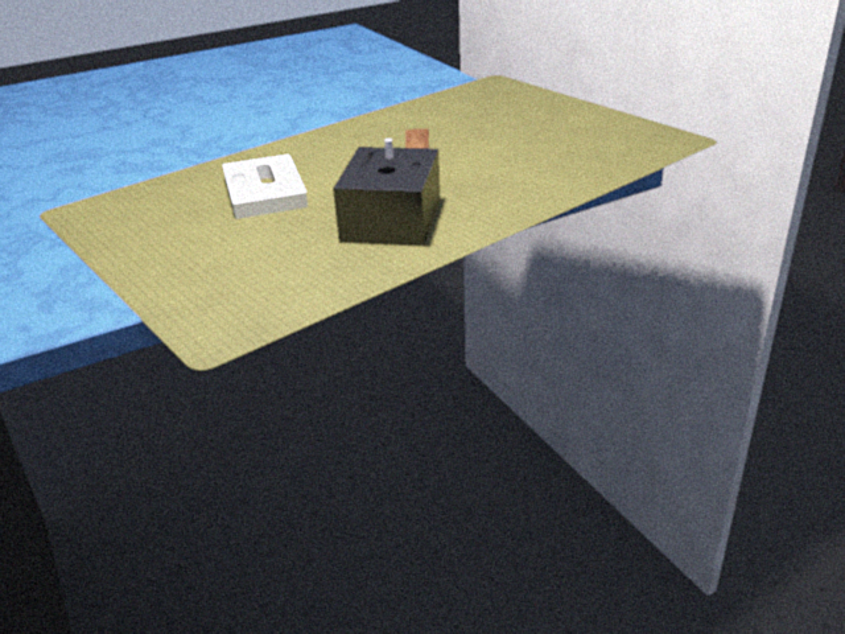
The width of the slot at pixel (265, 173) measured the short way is 0.02 m.
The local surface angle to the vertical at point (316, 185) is 90 deg.
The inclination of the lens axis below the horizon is 33 deg.
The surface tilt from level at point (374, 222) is 90 deg.
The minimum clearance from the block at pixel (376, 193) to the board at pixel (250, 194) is 0.05 m.
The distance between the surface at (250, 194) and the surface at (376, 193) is 0.17 m.
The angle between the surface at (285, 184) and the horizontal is 0 deg.
